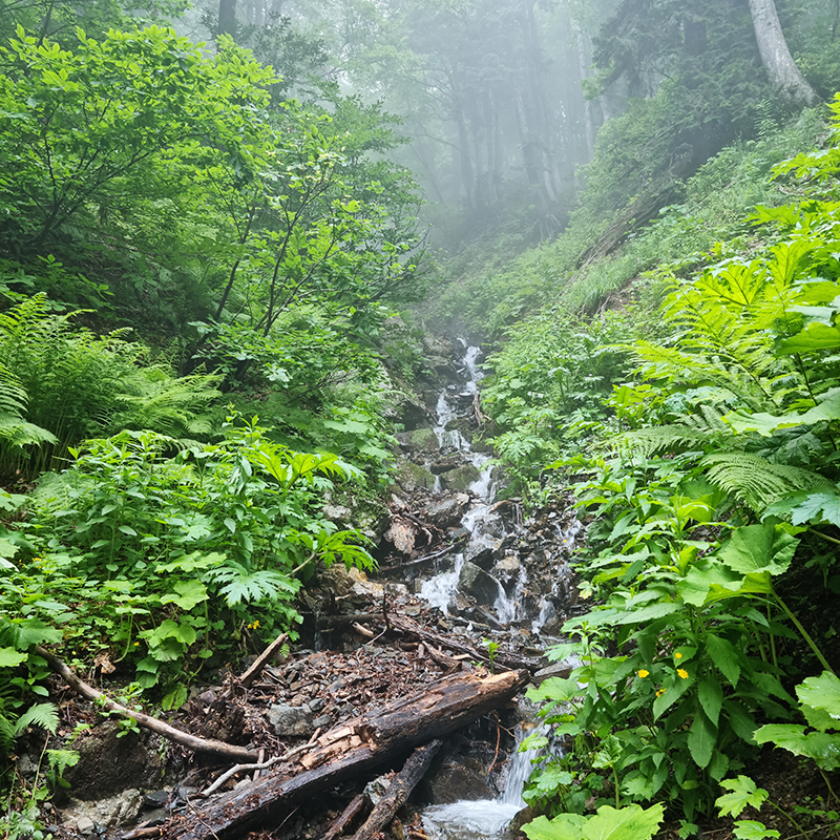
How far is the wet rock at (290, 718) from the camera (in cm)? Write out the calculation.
Endpoints: (267, 717), (313, 717)
Physical size: about 30.6 cm
Size in pixels = 313 - 267 = 46 px
Focal length: about 460 px
Depth = focal length * physical size / size in pixels = 460 * 30.6 / 46 = 306.0 cm
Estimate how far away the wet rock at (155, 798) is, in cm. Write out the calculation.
Endpoints: (143, 798), (168, 798)
Physical size: about 13.6 cm
Size in pixels = 168 - 143 = 25 px
Depth = focal length * physical size / size in pixels = 460 * 13.6 / 25 = 250.2 cm
